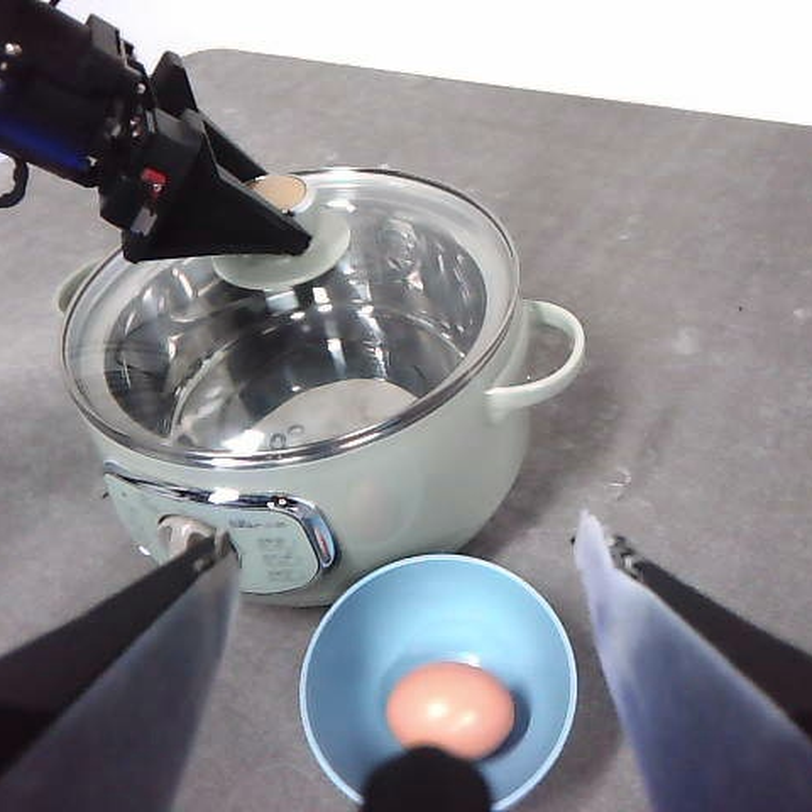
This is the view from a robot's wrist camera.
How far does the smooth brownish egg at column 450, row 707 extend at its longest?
It's 5.8 centimetres long.
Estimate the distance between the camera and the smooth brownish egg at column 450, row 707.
Estimated at 34.2 centimetres.
